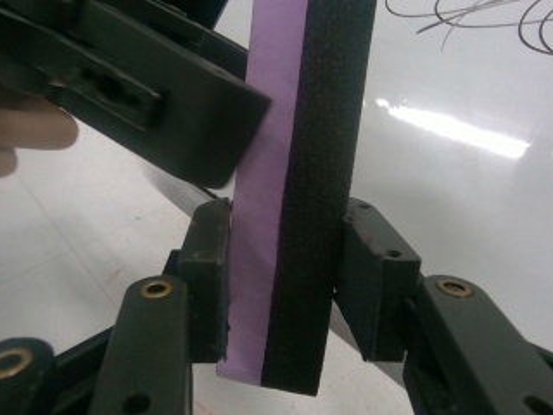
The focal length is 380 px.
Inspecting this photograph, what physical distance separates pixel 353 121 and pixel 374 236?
2.4 cm

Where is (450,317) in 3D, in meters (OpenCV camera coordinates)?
(0.028, 0.018, 0.062)

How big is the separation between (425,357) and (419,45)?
0.179 metres

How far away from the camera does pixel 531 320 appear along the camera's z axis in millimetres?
153

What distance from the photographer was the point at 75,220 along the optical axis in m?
0.268

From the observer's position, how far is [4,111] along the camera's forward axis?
0.132m

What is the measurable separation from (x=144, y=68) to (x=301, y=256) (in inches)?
2.38

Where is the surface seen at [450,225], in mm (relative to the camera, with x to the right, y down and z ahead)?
(78, 8, 175)

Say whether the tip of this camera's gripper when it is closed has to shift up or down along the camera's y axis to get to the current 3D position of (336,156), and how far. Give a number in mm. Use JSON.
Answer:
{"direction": "up", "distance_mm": 17}

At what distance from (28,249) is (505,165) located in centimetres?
28.0

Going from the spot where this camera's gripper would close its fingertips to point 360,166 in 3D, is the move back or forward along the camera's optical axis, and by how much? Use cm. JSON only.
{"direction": "forward", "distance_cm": 9.1}

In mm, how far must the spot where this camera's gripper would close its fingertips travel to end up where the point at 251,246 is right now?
31

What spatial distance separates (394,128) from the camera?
0.651 ft

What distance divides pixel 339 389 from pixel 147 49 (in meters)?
0.165

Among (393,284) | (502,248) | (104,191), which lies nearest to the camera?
(393,284)

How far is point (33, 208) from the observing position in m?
0.276

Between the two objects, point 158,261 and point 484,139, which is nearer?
point 484,139

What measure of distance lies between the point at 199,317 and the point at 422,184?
146mm

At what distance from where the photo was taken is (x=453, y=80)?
0.617 feet

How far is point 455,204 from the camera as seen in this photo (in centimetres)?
17.6

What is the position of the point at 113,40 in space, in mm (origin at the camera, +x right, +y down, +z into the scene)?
(-41, -42, 91)

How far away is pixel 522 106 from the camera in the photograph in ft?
0.560

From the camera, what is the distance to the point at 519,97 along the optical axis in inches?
6.78

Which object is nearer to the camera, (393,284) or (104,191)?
(393,284)

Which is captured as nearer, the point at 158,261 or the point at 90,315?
the point at 90,315

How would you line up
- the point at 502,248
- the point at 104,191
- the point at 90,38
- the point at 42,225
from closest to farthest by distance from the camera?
the point at 90,38, the point at 502,248, the point at 42,225, the point at 104,191

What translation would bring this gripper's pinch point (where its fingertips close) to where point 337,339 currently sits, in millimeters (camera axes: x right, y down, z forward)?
(32, 63, 88)
